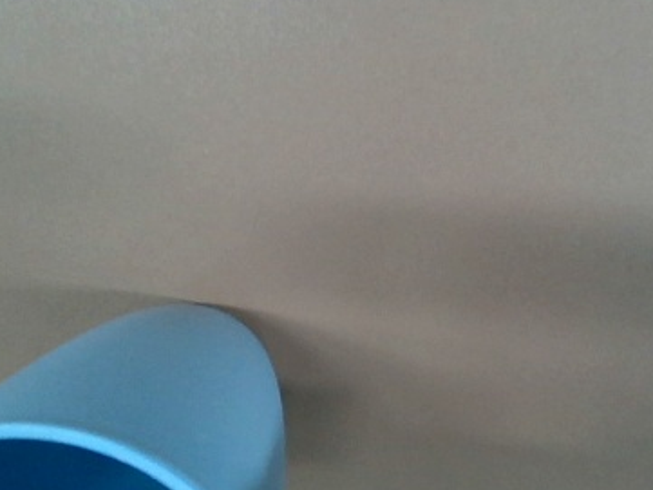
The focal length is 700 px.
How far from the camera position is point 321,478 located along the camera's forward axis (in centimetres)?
23.0

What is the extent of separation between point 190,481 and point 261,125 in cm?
11.5

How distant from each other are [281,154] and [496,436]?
0.11 meters

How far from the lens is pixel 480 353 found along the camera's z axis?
216 mm

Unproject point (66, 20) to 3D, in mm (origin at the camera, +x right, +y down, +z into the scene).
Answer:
(-71, -61, 201)

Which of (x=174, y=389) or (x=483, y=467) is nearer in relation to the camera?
(x=174, y=389)

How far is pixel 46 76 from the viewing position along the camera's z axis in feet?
0.67

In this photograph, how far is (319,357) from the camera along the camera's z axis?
220mm

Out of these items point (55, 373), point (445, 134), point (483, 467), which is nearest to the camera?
point (55, 373)

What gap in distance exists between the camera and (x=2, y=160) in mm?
211

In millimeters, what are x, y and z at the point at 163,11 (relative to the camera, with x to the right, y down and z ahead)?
(-44, -64, 198)

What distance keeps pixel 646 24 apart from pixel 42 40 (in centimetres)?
16.8

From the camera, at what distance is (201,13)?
19.8 centimetres

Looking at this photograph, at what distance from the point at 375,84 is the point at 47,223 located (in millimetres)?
105

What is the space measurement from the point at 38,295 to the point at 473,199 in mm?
135

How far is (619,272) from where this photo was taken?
0.21m

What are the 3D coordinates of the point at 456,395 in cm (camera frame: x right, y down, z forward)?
(4.2, 4.8, 22.0)

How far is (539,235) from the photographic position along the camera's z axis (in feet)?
0.68

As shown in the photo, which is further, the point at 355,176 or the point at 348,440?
the point at 348,440

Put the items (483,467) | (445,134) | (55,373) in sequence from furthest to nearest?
(483,467)
(445,134)
(55,373)

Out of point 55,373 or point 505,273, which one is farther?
point 505,273

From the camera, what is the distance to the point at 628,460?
0.22 meters

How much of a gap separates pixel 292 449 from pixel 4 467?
0.09 meters
